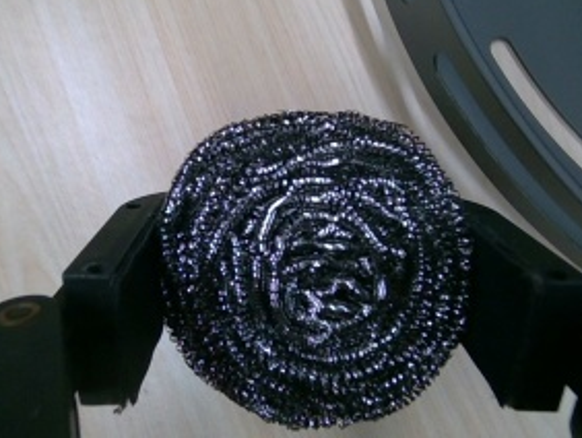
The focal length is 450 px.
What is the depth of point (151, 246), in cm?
7.8
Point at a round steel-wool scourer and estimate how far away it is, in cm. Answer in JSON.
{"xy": [316, 244], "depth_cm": 6.4}
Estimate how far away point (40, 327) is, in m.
0.061
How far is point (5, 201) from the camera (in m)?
0.175
